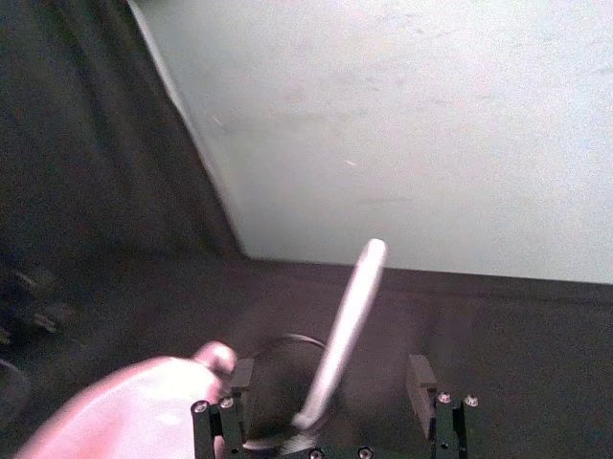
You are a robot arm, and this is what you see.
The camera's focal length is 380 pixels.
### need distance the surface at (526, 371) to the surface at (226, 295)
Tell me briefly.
~386 mm

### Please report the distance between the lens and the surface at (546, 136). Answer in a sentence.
I'd say 585 mm.

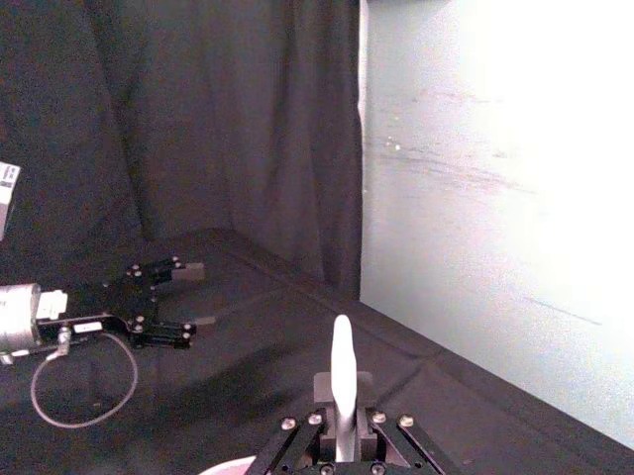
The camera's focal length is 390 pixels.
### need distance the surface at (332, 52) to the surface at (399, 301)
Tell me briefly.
~564 mm

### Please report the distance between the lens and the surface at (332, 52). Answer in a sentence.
I'd say 764 mm.

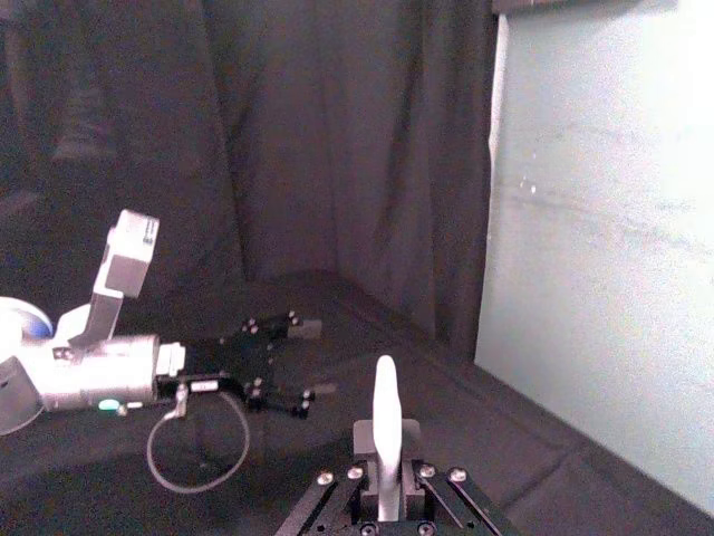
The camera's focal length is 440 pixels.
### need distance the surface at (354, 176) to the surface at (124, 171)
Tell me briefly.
~373 mm

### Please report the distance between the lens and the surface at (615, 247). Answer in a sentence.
I'd say 676 mm.

